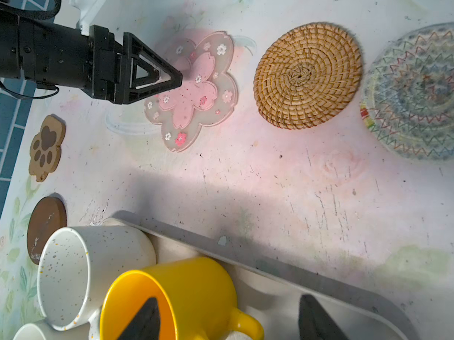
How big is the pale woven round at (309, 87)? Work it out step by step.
Physical size ~ 10.7 cm
Endpoints: (295, 28), (319, 123)
Apparent size = sqrt((319 - 295)**2 + (123 - 28)**2) = 98 px
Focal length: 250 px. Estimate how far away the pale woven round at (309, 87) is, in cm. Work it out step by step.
Distance = focal length * physical size / apparent size = 250 * 10.7 / 98 = 27.3 cm
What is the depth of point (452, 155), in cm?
19.0
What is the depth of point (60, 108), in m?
0.51
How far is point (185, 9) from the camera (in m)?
0.37
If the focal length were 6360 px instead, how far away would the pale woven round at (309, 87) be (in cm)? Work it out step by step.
Distance = focal length * physical size / apparent size = 6360 * 10.7 / 98 = 694.4 cm
